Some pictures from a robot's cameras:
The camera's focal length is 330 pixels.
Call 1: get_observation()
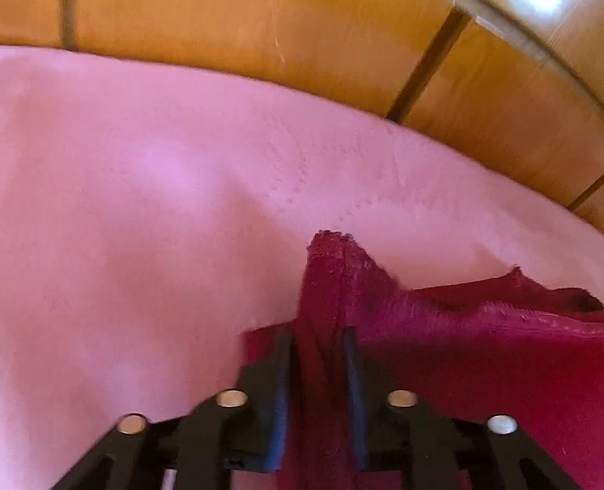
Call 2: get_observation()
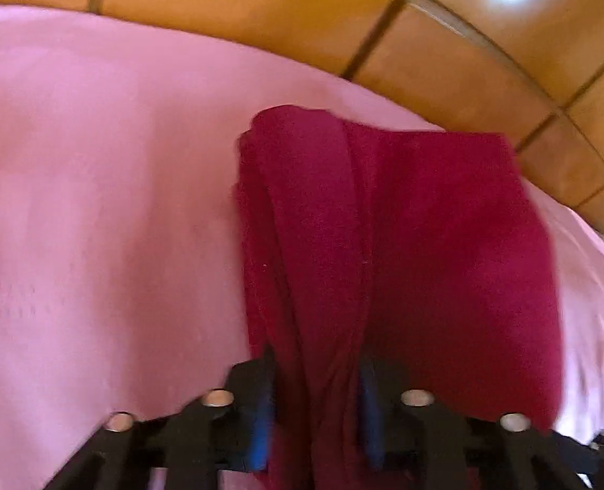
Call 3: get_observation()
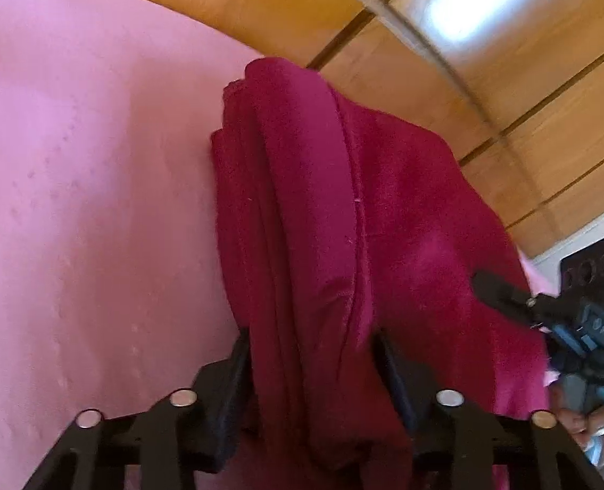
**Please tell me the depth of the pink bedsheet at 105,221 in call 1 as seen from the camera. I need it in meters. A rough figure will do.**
0.15 m

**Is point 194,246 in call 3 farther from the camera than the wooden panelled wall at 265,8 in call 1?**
No

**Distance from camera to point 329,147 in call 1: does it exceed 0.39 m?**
No

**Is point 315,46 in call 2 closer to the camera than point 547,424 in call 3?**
No

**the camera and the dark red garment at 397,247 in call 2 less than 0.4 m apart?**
Yes

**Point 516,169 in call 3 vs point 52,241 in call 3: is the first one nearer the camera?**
No

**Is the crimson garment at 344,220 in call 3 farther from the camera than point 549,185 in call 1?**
No

